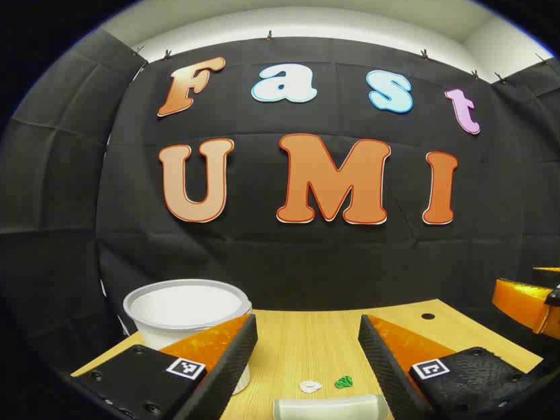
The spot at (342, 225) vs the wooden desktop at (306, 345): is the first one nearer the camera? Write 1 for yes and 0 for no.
0
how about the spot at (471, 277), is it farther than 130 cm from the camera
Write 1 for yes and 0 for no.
0
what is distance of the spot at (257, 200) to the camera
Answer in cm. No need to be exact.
around 72 cm
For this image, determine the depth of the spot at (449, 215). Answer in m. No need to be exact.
around 0.64 m
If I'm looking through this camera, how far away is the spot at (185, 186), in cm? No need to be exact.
around 74 cm
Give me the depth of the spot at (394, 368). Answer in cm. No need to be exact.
around 6 cm
